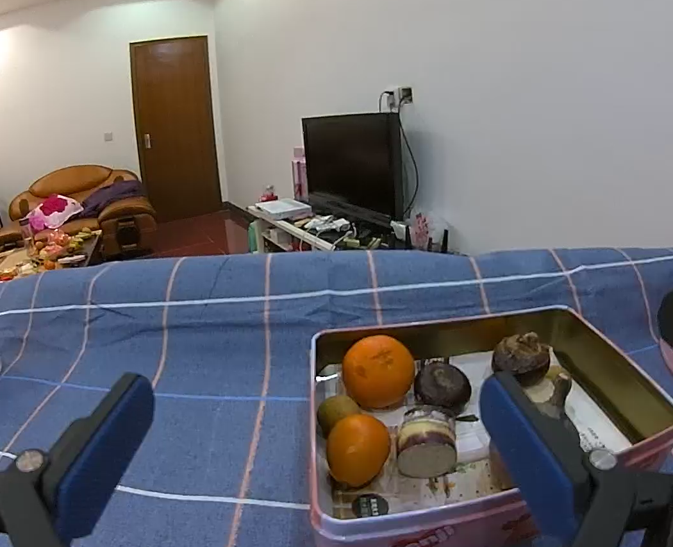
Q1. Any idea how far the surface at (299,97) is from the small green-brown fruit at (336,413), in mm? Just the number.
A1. 2536

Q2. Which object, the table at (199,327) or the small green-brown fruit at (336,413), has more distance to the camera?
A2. table

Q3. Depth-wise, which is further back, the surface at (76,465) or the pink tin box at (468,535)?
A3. pink tin box at (468,535)

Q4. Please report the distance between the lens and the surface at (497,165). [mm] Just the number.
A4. 1261

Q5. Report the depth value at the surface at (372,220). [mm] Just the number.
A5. 1677

